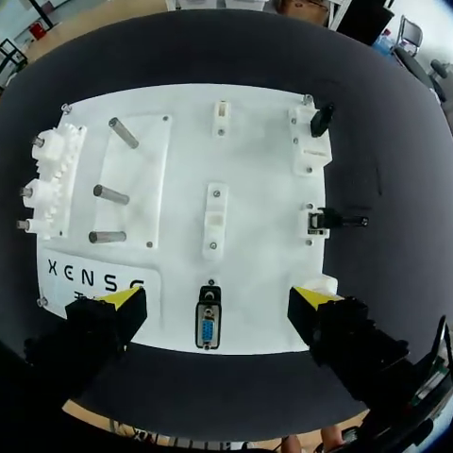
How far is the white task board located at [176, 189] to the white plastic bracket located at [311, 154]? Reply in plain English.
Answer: They're about 0.112 m apart.
